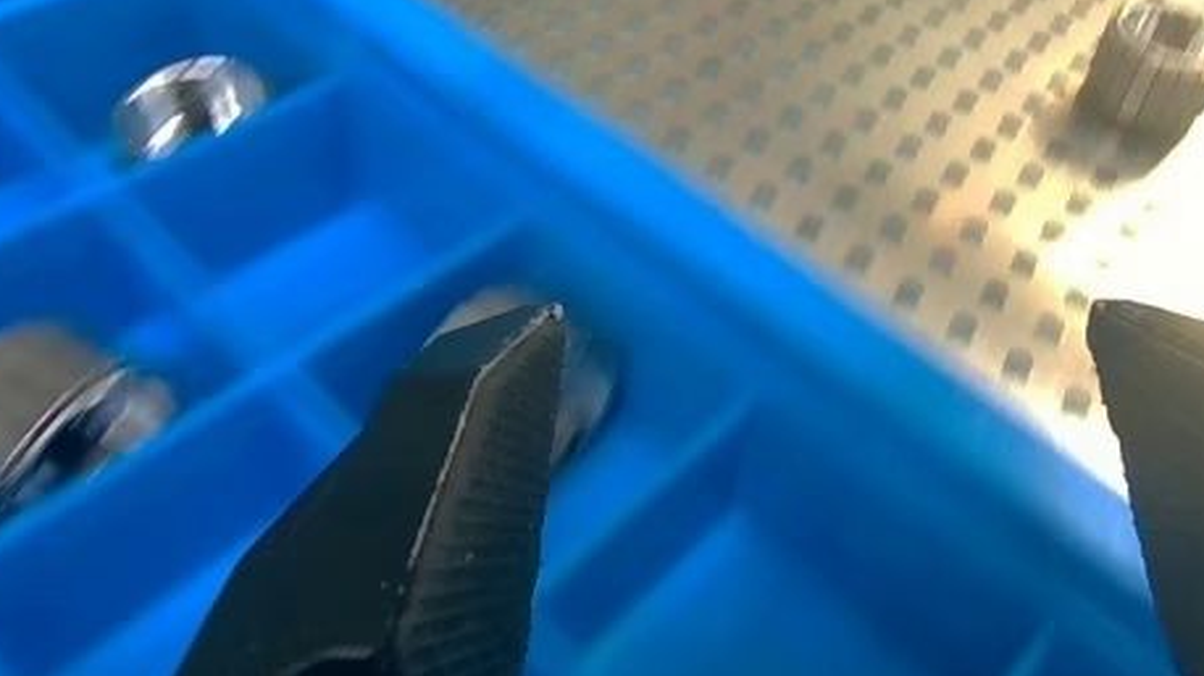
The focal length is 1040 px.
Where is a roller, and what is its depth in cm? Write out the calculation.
Pixel: (1152, 59)
Edges: (1125, 132), (1184, 9)
Apparent span = sqrt((1184 - 1125)^2 + (132 - 9)^2) = 136 px
Physical span ≈ 3.7 cm
Distance = focal length * physical span / apparent span = 1040 * 3.7 / 136 = 28.3 cm
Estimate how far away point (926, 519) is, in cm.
14.4
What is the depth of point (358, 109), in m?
0.196
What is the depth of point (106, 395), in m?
0.163
